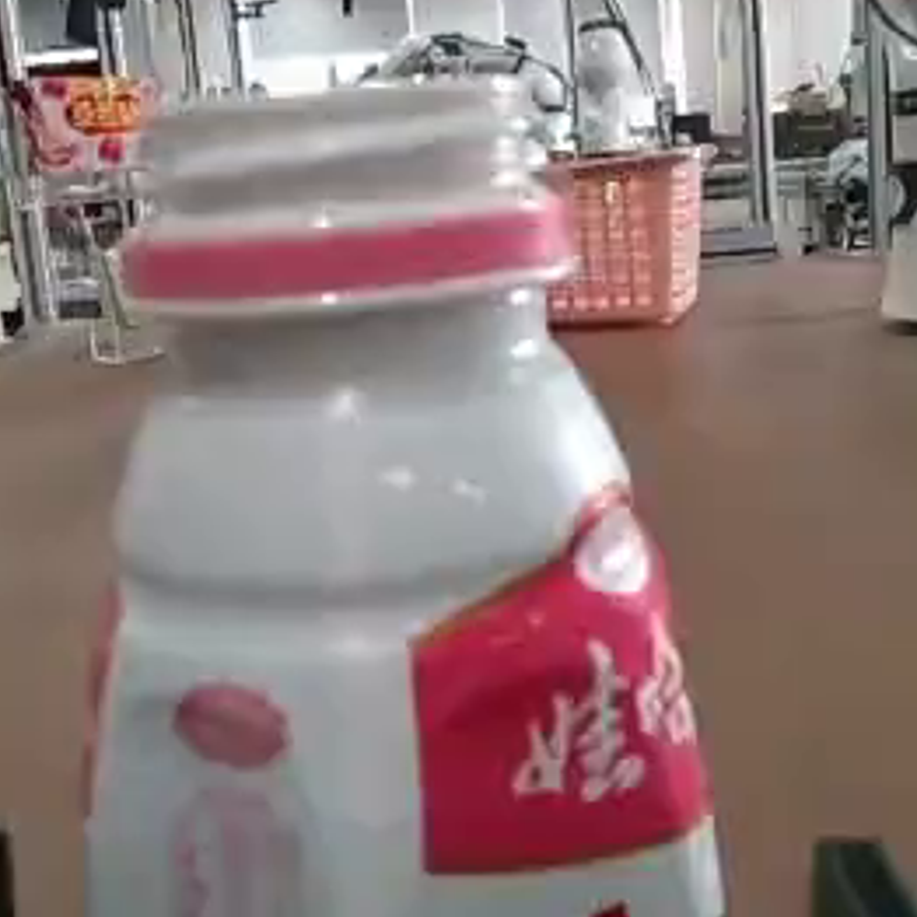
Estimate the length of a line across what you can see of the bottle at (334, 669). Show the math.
Real size ≈ 5.5 cm
Endpoints: (96, 681), (676, 653)
Size in the image = sqrt((676 - 96)^2 + (681 - 653)^2) = 581 px
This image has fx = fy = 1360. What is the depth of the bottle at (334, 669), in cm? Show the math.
Distance = focal length * real size / size in the image = 1360 * 5.5 / 581 = 12.9 cm
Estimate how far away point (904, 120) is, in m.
1.180
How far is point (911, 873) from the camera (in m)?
0.346
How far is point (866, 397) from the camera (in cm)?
93.7
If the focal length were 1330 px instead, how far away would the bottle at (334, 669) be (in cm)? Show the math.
Distance = focal length * real size / size in the image = 1330 * 5.5 / 581 = 12.6 cm
